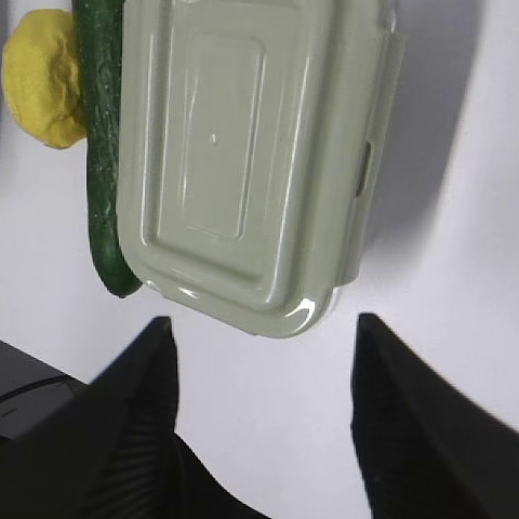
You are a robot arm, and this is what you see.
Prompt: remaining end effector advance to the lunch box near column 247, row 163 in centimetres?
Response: 7.7cm

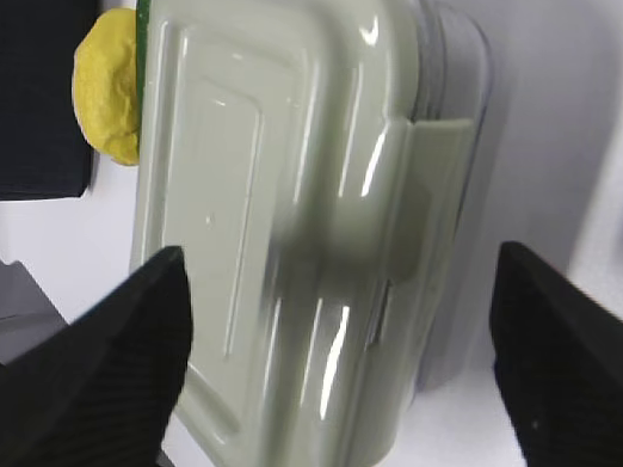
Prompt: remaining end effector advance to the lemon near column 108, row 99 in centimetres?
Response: 13.1cm

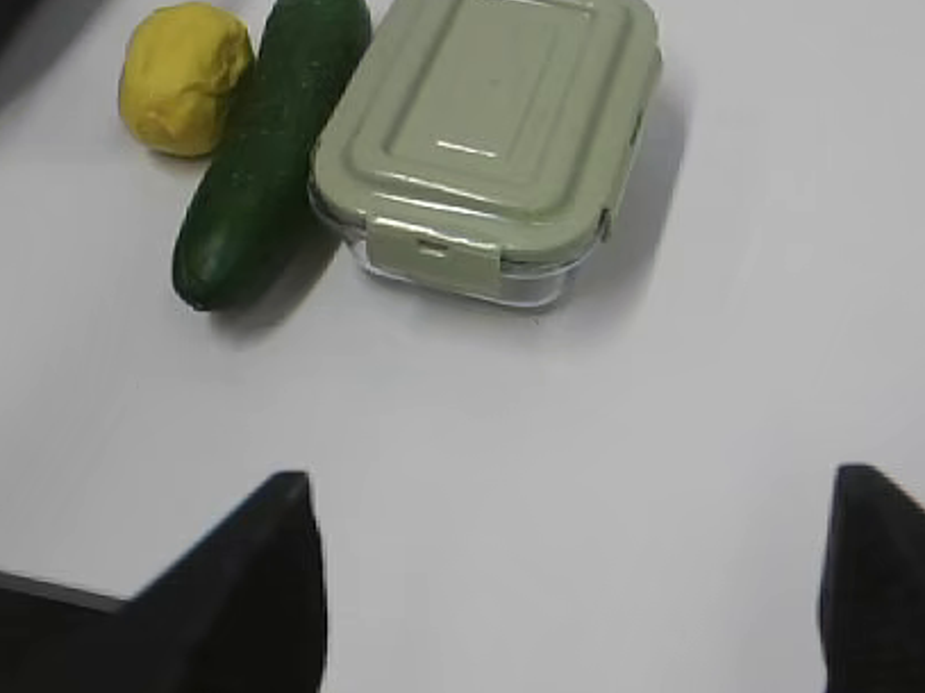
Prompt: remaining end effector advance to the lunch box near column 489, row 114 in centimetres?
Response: 28.2cm

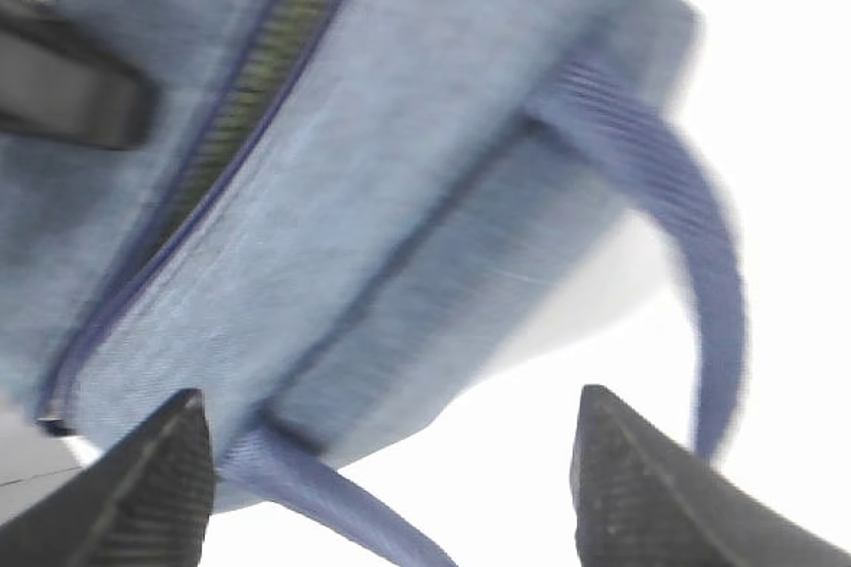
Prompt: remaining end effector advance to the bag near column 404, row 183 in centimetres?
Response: 5.0cm

